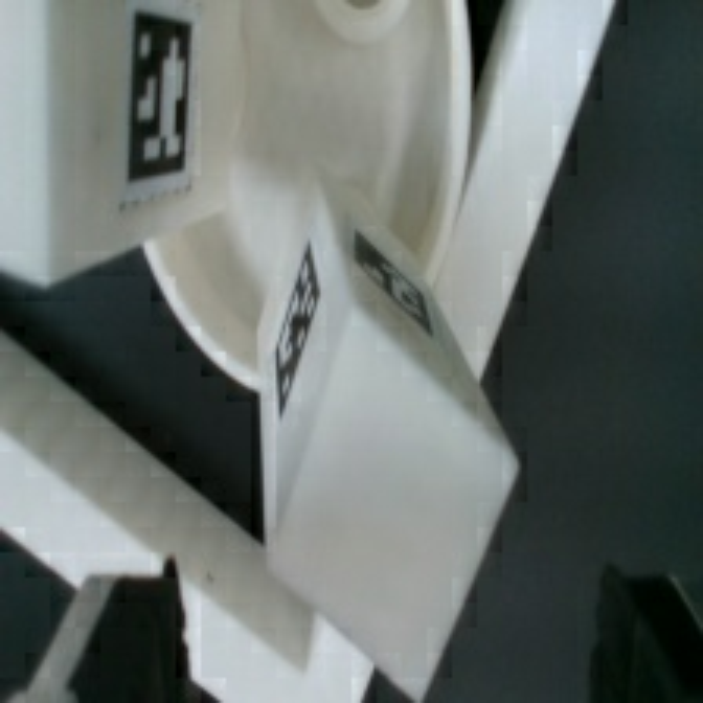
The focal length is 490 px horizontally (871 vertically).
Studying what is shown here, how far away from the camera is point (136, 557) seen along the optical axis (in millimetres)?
172

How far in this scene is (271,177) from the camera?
17.2 cm

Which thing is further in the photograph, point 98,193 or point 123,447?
point 123,447

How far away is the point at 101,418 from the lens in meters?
0.194

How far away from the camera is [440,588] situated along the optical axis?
9.9 cm

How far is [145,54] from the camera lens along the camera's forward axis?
4.24 inches

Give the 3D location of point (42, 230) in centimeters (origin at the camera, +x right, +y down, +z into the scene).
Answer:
(-5.6, -1.2, 8.8)

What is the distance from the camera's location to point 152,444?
19.7 centimetres

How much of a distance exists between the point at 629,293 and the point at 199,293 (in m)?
0.153

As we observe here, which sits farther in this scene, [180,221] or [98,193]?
[180,221]

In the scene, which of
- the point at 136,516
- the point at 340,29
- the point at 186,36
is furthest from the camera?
the point at 136,516

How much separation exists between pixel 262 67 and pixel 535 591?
0.157m

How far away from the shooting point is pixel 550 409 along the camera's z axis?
191mm

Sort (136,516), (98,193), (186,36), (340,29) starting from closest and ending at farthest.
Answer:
(98,193)
(186,36)
(340,29)
(136,516)

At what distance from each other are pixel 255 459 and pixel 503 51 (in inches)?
4.82

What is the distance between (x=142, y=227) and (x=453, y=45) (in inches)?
3.50

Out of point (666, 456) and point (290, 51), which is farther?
point (666, 456)

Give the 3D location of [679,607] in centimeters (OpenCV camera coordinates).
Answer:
(4.8, 2.2, 7.4)

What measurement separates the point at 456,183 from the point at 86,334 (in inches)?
5.54

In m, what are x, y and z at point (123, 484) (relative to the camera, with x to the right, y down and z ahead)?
(-0.085, 0.029, 0.182)

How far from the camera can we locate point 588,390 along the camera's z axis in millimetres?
189

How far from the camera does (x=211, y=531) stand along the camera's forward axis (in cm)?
19.3

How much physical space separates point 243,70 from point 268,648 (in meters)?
0.113
